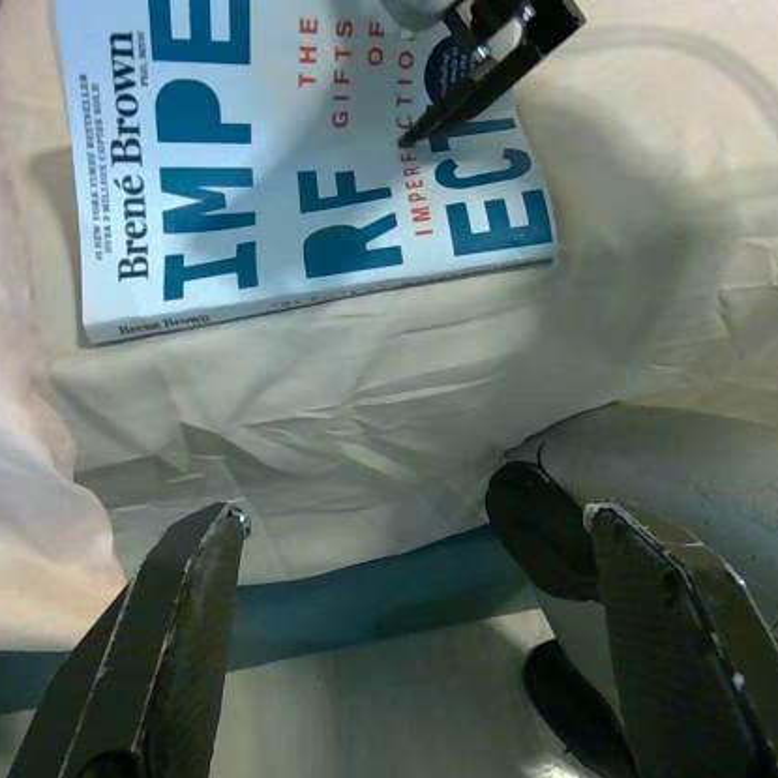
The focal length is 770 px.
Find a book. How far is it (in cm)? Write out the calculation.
Location: (250, 186)
Opposite edges: (75, 172), (521, 133)
Span in pixels = sqrt((521 - 75)^2 + (172 - 133)^2) = 448 px
Physical span: about 18.5 cm
Distance from the camera = focal length * physical span / span in pixels = 770 * 18.5 / 448 = 31.8 cm
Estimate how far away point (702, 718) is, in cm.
7.8
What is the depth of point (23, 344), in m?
0.288
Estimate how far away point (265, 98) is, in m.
0.306
